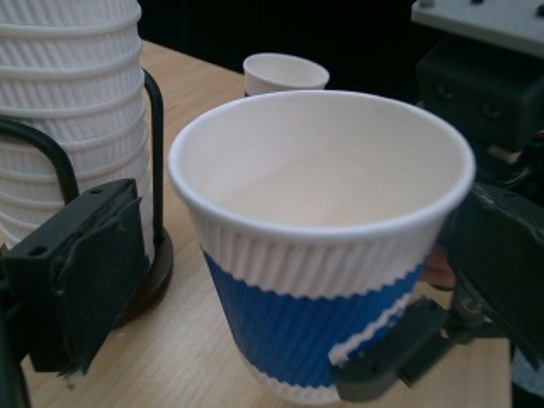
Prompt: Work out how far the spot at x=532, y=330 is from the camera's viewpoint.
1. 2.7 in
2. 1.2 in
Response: 1.

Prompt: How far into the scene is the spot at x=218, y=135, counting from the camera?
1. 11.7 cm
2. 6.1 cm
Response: 1.

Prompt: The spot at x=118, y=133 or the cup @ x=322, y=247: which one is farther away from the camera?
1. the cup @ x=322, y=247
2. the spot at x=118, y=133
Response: 2.

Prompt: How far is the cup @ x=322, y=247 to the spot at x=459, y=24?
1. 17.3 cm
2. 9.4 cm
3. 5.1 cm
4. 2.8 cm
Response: 2.

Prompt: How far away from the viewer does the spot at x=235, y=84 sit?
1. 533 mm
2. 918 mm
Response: 1.

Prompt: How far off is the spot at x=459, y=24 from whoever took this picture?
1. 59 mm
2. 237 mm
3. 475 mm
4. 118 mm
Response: 4.

